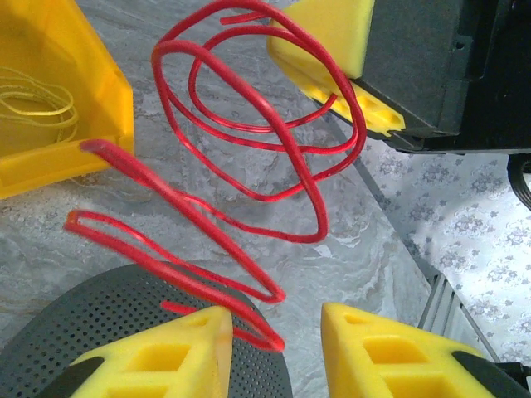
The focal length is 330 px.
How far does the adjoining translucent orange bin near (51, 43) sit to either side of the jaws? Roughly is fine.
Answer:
left 21 centimeters
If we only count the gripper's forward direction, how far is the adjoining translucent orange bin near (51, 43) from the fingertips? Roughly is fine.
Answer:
26 centimeters
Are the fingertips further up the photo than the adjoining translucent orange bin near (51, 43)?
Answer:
no
